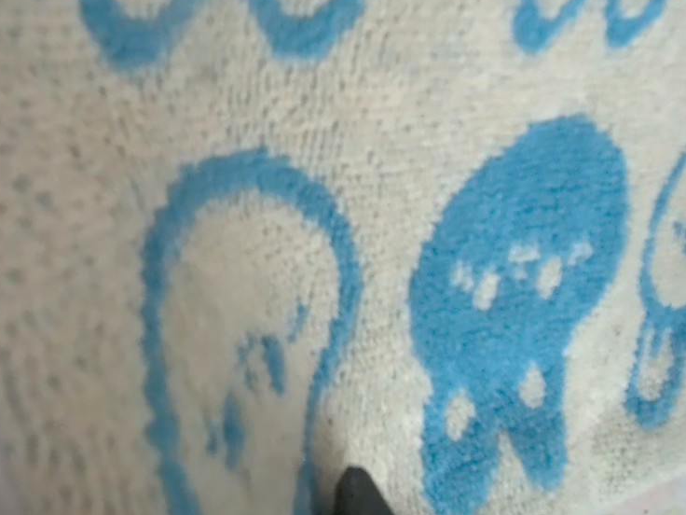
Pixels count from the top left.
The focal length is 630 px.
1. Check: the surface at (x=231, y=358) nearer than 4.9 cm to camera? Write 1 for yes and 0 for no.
0
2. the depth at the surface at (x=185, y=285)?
About 7.3 cm from the camera.
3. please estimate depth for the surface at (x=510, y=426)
Looks like 12.3 cm.
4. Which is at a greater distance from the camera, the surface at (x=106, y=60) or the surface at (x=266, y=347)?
I think the surface at (x=266, y=347).
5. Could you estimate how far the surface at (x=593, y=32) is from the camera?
It's 9.7 cm away.
